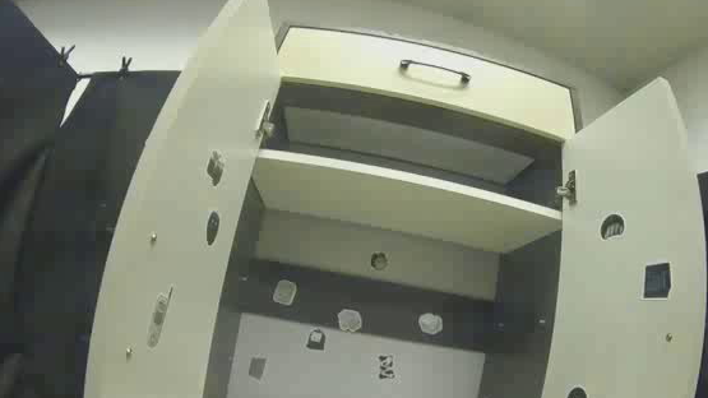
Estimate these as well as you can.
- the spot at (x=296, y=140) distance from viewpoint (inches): 34.0
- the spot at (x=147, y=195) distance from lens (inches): 10.6
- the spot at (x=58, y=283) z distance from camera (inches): 32.5
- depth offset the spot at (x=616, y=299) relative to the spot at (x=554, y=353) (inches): -3.2
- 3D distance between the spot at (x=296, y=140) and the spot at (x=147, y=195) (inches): 24.1
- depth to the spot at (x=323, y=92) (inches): 25.7
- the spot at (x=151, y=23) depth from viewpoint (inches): 51.1
